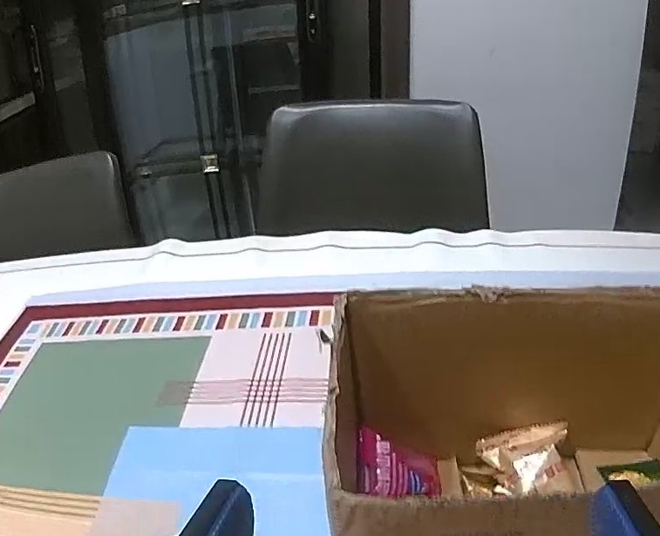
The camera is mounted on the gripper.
more distant of the pink packet at column 390, row 464 / point column 81, row 467 ... Point column 81, row 467.
point column 48, row 528 distance to camera ... 13.4 inches.
direct distance the pink packet at column 390, row 464–point column 201, row 183 ... 56.6 inches.
